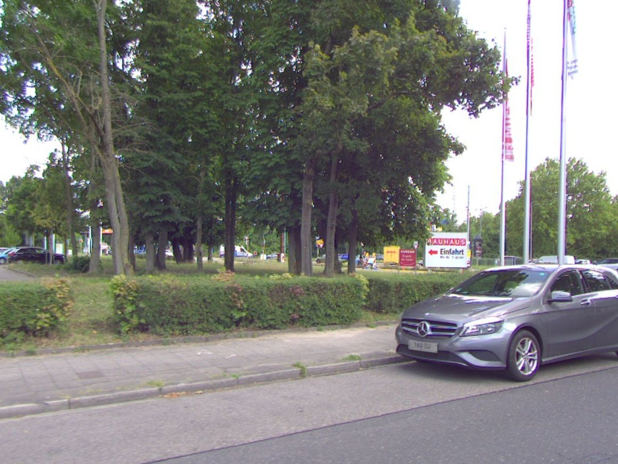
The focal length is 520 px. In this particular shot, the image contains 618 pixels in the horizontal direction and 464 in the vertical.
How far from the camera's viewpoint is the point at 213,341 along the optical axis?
328 inches

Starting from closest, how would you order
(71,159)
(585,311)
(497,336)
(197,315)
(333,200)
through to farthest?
1. (497,336)
2. (585,311)
3. (197,315)
4. (333,200)
5. (71,159)

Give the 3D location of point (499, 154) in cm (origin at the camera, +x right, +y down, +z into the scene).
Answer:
(916, -361, 2646)

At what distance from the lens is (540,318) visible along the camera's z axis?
707 cm

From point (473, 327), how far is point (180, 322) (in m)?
4.68

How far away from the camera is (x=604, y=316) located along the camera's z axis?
794 centimetres

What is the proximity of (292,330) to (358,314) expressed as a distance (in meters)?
1.83

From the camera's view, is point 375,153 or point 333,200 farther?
point 333,200

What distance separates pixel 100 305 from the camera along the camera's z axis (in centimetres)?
1069

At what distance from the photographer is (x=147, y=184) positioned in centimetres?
2522

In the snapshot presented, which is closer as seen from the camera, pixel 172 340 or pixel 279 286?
pixel 172 340

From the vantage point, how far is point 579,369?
7223 millimetres

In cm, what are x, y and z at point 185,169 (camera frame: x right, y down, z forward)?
(-895, -430, 3690)

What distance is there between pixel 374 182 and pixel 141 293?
61.7 feet

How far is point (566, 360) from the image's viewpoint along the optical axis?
7818mm

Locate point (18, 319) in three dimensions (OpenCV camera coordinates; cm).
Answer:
(-427, 124, 722)

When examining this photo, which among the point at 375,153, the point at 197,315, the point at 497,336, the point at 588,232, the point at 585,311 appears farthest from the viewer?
the point at 588,232

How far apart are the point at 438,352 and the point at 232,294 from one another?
364cm

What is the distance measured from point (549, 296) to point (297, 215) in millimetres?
17606

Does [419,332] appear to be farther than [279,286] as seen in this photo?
No

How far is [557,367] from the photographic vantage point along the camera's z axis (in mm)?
7401

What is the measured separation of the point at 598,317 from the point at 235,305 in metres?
5.52

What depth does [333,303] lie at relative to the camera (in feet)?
33.6
